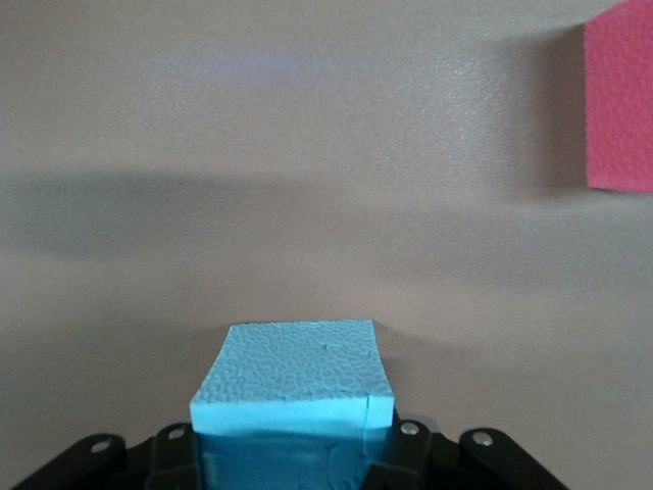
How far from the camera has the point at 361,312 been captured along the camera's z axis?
0.542 ft

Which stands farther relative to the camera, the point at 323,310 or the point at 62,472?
the point at 323,310

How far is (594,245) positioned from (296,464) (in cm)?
14.0

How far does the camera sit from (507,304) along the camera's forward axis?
6.44 inches

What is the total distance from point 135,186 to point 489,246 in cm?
14.4

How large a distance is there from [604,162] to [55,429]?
25.7 cm

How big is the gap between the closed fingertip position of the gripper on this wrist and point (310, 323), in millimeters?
28

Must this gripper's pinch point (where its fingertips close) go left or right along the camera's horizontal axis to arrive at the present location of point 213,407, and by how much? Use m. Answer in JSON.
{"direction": "left", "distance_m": 0.021}

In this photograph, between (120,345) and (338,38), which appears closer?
(338,38)

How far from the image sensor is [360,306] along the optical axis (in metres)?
0.165

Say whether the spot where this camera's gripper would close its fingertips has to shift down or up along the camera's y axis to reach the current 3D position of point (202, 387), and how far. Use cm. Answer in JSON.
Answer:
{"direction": "up", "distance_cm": 1.7}

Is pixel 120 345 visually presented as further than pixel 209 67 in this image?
Yes

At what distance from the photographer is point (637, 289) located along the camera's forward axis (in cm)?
16.1

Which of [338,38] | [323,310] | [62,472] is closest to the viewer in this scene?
[62,472]

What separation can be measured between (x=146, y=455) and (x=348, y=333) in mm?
79

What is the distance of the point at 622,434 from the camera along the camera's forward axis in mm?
176

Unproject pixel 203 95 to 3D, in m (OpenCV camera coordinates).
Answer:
(-0.047, -0.057, 0.148)

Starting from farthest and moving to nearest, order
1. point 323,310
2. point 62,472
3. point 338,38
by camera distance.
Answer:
point 323,310, point 338,38, point 62,472

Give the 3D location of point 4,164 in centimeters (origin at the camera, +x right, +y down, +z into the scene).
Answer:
(-12.9, -3.3, 15.6)

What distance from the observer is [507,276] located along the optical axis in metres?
0.161

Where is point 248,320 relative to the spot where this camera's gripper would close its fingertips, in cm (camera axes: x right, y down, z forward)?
(-2.3, -2.9, 0.3)

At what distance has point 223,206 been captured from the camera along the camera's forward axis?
0.157 metres

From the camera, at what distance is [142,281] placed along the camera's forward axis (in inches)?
6.49

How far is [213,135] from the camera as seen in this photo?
15.1cm

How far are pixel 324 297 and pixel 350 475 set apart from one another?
67mm

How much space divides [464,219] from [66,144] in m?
0.159

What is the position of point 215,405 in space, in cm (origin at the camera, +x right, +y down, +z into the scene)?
(-3.1, 4.4, 10.9)
